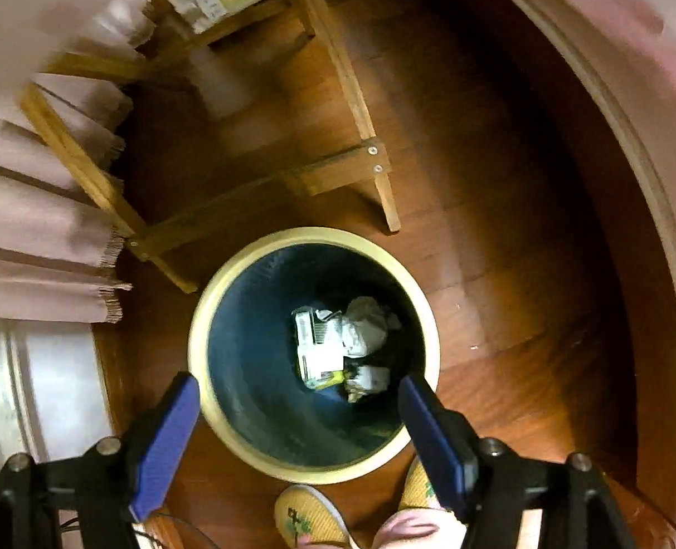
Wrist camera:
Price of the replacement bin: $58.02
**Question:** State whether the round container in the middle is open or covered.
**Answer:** Open

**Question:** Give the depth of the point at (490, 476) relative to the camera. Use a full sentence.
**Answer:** As far as I can tell, the point at (490, 476) is 6.4 cm from the camera.

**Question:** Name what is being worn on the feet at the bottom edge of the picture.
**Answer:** Yellow slippers

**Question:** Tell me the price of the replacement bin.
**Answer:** The replacement bin costs $58.02.

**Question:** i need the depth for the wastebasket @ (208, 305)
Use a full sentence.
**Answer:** The z-distance from the camera to the wastebasket @ (208, 305) is 32.0 cm.

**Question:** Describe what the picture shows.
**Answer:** A top-down view between two gripper fingers shows a round bin with a few bits of rubbish in it on a brown wooden floor, near wooden legs, a pink curtain and someone's feet.

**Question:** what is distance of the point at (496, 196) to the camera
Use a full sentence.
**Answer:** In this image, the depth of the point at (496, 196) is roughly 51.2 cm.

